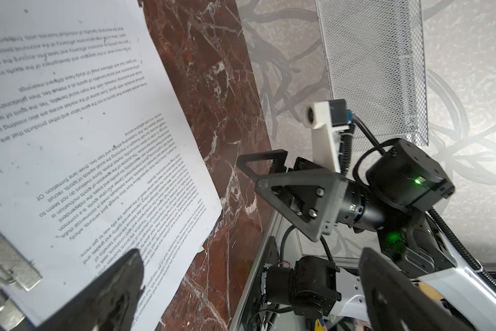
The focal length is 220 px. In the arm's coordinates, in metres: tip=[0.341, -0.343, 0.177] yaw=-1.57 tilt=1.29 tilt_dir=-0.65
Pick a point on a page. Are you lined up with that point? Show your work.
Page: at (68, 146)
Going straight down, the gripper lands at: (46, 252)
Offset right in the picture ≈ -0.007 m (as if seen from straight overhead; perspective puts the point's pixel right of the landing spot)
Offset up in the picture ≈ 0.074 m
Picture right, in the arm's axes = (cos(yaw), sin(yaw)) = (cos(-1.57), sin(-1.57)) = (0.001, -1.000)
Picture up, in the arm's axes = (-sin(yaw), cos(yaw)) = (1.000, 0.001)
Move = offset right × picture right + offset up × picture up = -0.007 × (0.001, -1.000) + 0.074 × (1.000, 0.001) = (0.074, 0.007) m
New position = tip + move = (0.341, -0.343) + (0.074, 0.007) = (0.415, -0.336) m
Length of the move = √(0.074² + 0.007²) = 0.074 m
Lined up (within 0.02 m)? 0.074 ≥ 0.02, so no
